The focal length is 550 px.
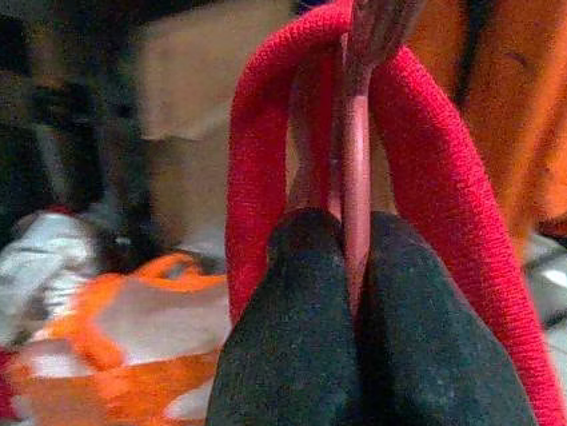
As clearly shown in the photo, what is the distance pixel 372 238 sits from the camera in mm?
81

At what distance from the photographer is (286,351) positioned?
6.2cm

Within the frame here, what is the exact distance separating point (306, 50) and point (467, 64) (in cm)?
58.2

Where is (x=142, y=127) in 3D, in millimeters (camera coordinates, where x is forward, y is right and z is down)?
(827, -215, -130)

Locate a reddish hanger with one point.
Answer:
(358, 155)

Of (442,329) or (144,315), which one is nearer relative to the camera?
(442,329)

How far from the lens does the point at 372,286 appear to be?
0.239ft

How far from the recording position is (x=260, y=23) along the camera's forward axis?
100.7 cm

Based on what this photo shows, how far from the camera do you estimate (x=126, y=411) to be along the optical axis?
2.158 feet

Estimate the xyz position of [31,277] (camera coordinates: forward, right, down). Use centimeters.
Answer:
(95.9, -43.5, 11.0)

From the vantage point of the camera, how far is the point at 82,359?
0.71m

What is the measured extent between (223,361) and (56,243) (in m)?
0.97

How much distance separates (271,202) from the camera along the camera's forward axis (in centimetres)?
13.5

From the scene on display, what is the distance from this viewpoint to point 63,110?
0.91 metres

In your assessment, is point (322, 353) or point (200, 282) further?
point (200, 282)

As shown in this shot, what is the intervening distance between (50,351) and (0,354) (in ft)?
0.91

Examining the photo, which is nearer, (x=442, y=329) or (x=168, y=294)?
(x=442, y=329)
